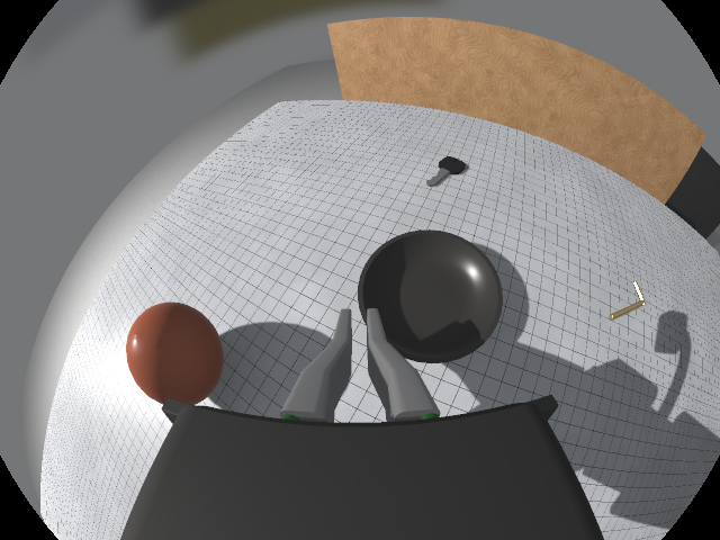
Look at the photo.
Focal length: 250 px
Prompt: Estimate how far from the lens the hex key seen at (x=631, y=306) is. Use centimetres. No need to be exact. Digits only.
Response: 11

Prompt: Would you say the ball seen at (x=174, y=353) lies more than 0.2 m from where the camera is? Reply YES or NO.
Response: NO

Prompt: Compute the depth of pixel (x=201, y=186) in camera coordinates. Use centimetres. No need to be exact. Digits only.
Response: 28

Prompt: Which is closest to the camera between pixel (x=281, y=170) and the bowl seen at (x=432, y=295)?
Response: bowl seen at (x=432, y=295)

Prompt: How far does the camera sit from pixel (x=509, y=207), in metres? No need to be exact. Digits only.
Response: 0.18

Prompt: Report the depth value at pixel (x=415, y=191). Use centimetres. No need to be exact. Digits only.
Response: 21

